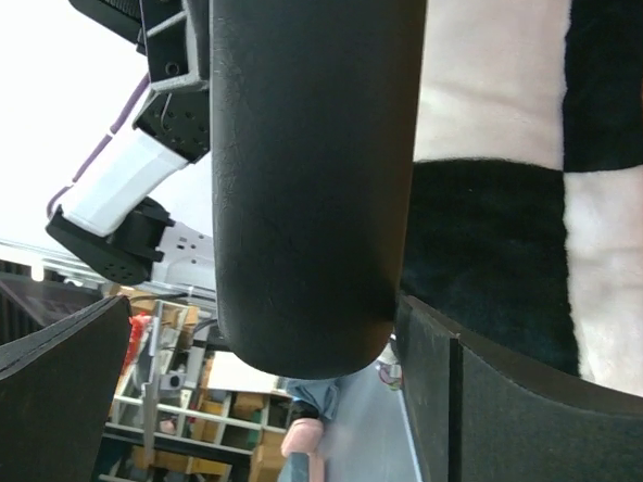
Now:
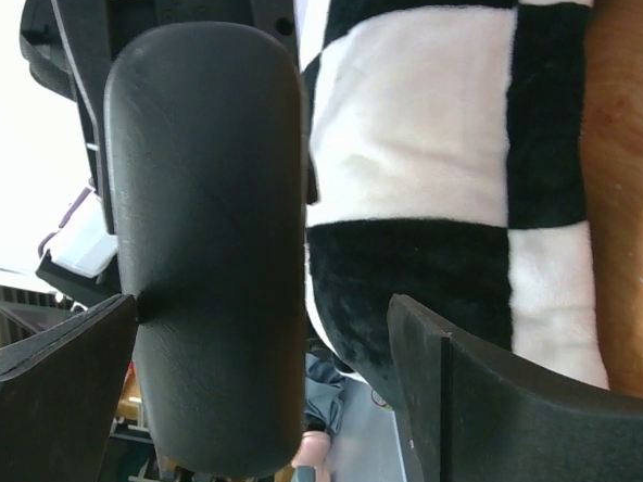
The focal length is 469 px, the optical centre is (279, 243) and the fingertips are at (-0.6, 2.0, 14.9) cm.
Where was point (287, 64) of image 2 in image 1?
out of view
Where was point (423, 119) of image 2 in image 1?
[479, 61]
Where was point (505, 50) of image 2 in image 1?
out of view
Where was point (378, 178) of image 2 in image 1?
[430, 119]
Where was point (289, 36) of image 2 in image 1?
out of view
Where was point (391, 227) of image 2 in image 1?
[443, 168]
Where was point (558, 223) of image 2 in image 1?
[617, 165]
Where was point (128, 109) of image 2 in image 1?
out of view
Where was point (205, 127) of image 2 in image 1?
out of view
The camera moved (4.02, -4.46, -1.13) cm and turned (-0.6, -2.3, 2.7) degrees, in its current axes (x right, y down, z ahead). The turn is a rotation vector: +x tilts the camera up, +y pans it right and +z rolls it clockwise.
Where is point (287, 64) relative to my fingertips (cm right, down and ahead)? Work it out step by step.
In image 1: out of view, so can't triangulate
Depth ≈ 13.5 cm
Right of the camera = (x - centre x) × depth / focal length = (287 - 279) × 13.5 / 469 = 0.2 cm
Down from the camera = (y - centre y) × depth / focal length = (64 - 243) × 13.5 / 469 = -5.2 cm
From the fingertips = (right, down, depth) - fingertips = (0.2, -5.2, 13.5) - (-0.6, 2.0, 14.9) = (0.8, -7.2, -1.4) cm
Between the fingers? no
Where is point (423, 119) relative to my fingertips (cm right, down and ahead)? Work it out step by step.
In image 1: (479, 61)
Lens distortion: small
Corrected for the turn = (479, 61) rotated by (0.6, 2.3, -2.7) degrees = (493, 42)
Shift in y = 42 - 119 = -77 px
Pixels from centre = 42 - 243 = -201 px
Depth = (focal length × move down - pixels from centre × move ahead) / shift = (469 × (-4.46) - (-201) × (-1.13)) / (-77) = (-2091.74 - 227.13) / (-77) = -2318.87 / (-77) = 30.1 cm
Right of the camera = (x - centre x) × depth / focal length = (423 - 279) × 30.1 / 469 = 9.2 cm
Down from the camera = (y - centre y) × depth / focal length = (119 - 243) × 30.1 / 469 = -8.0 cm
From the fingertips = (right, down, depth) - fingertips = (9.2, -8.0, 30.1) - (-0.6, 2.0, 14.9) = (9.8, -10.0, 15.2) cm
Between the fingers? no
